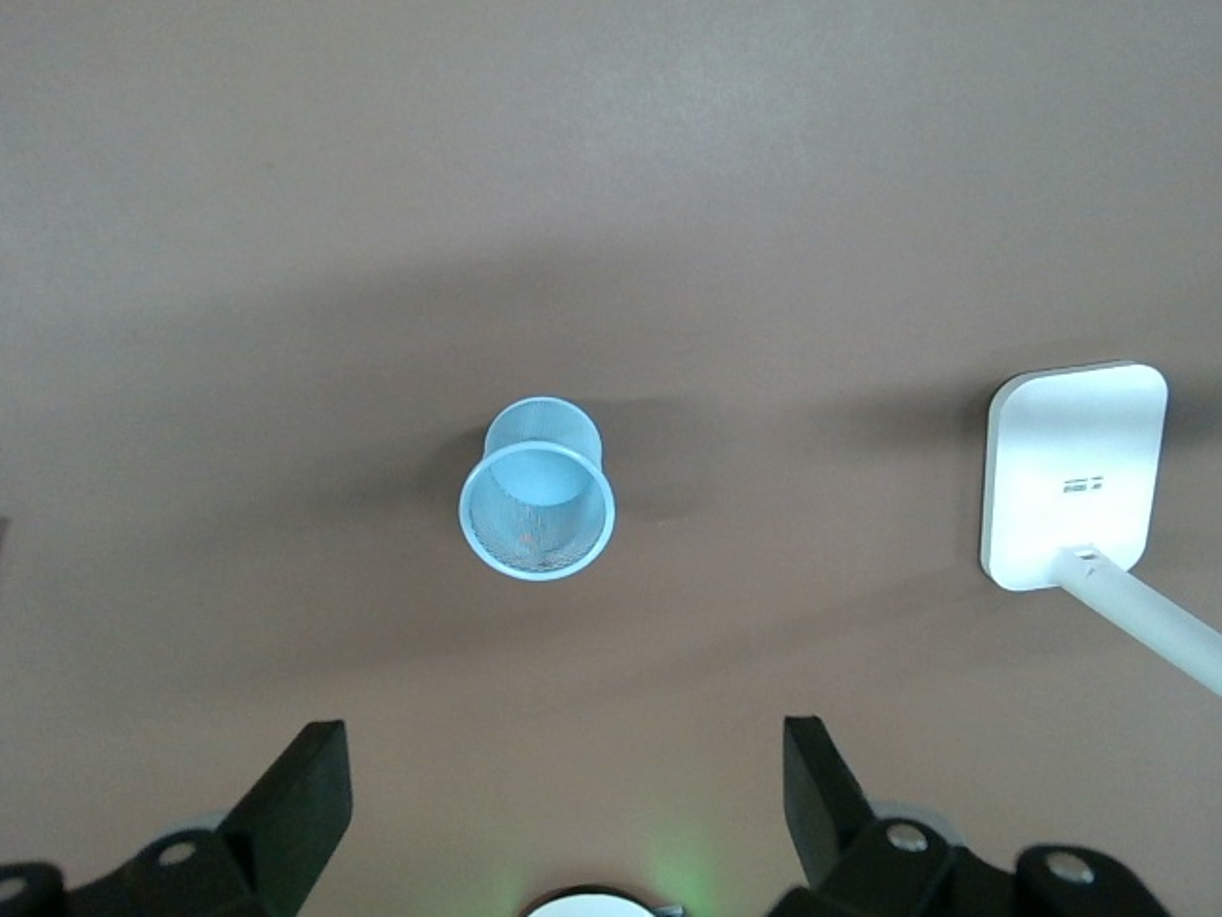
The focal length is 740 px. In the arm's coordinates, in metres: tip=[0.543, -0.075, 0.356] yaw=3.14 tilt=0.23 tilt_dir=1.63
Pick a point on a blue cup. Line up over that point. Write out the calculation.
Blue cup: at (537, 495)
Where the gripper would land: (585, 369)
Gap right in the image ≈ -0.036 m
Gap up in the image ≈ -0.088 m
Image right, in the arm's axes = (cos(yaw), sin(yaw)) = (cos(3.14), sin(3.14)) = (-1.000, 0.002)
Image up, in the arm's axes = (-sin(yaw), cos(yaw)) = (-0.002, -1.000)
Move = gap right × image right + gap up × image up = -0.036 × (-1.000, 0.002) + (-0.088) × (-0.002, -1.000) = (0.036, 0.088) m
Target = tip + move = (0.543, -0.075) + (0.036, 0.088) = (0.579, 0.013) m
Length of the move = √(0.036² + 0.088²) = 0.095 m
Lined up already (within 0.02 m)? 0.095 ≥ 0.02, so no
